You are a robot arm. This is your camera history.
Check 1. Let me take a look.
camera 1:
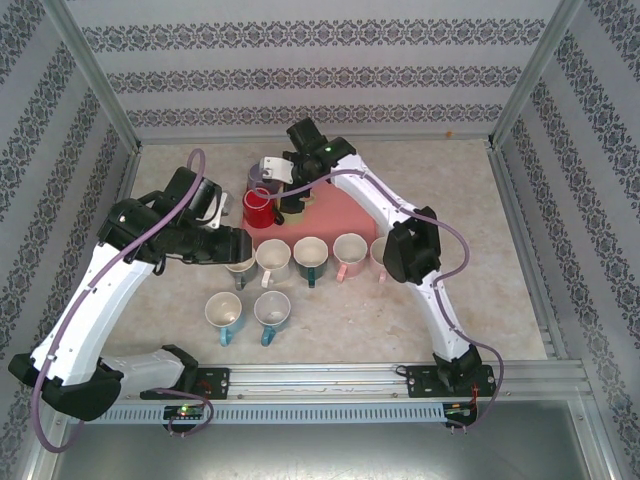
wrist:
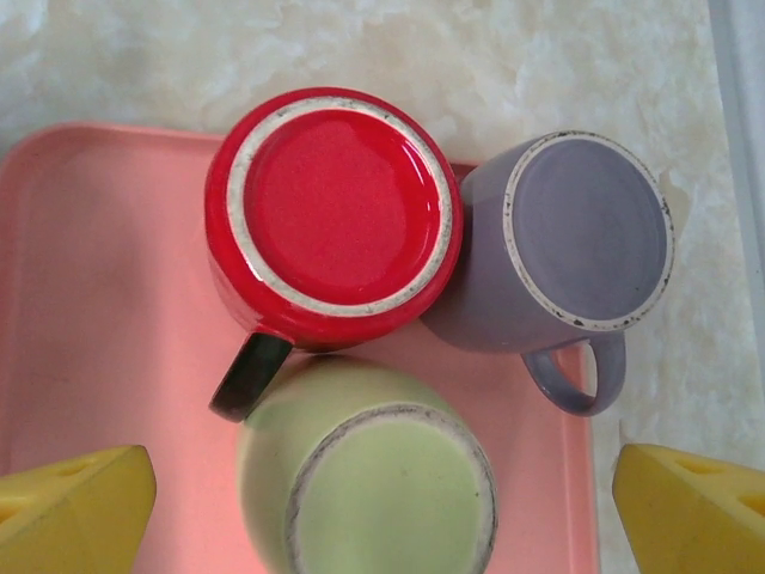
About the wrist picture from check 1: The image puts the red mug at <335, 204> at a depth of 14.3 cm.
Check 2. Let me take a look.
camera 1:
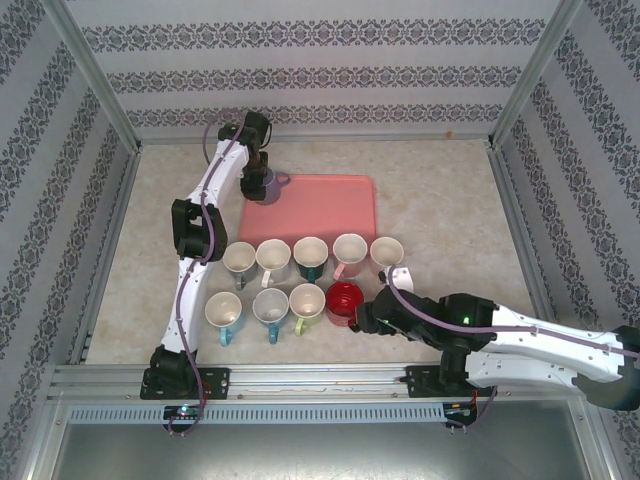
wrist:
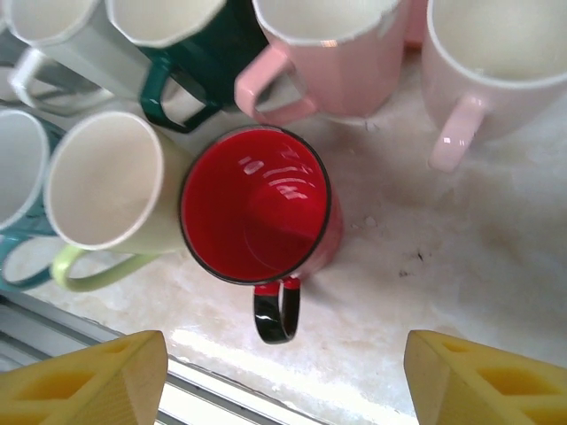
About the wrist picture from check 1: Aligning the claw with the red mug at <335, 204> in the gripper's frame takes 1.5 cm to the left and 3.4 cm up.
